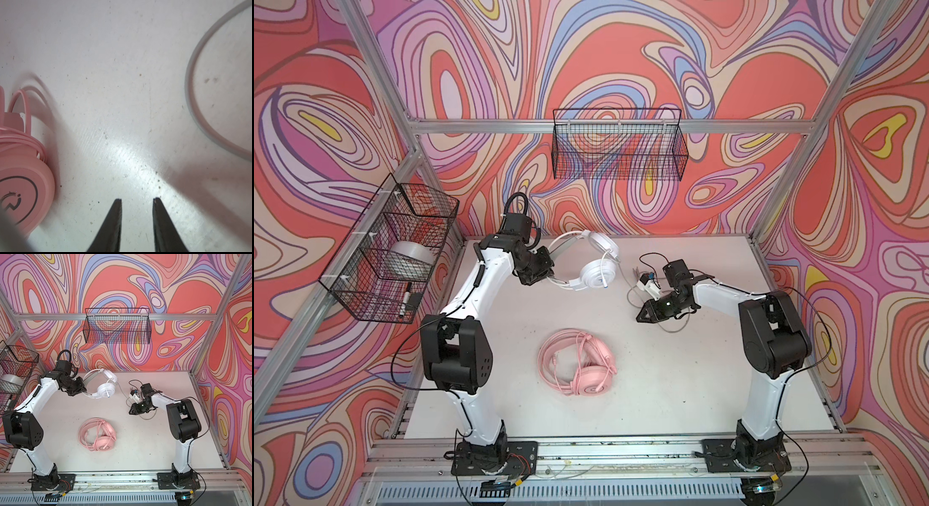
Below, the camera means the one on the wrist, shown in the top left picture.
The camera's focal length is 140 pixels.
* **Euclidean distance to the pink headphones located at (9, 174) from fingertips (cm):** 15.4
